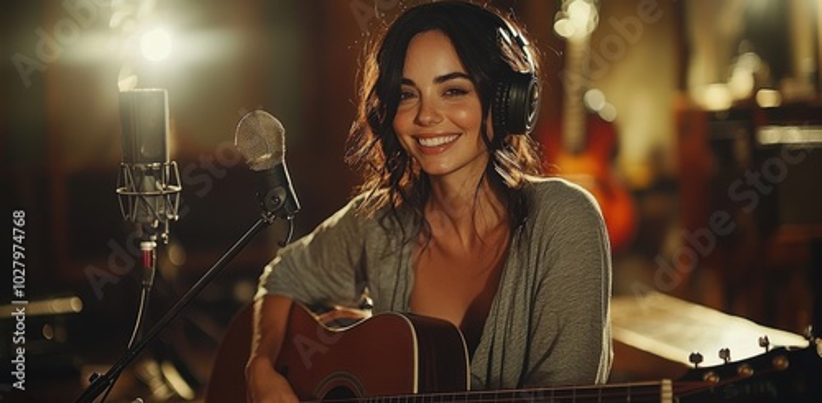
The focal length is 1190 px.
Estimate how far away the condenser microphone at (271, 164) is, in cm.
202.0
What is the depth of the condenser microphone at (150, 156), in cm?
234.8
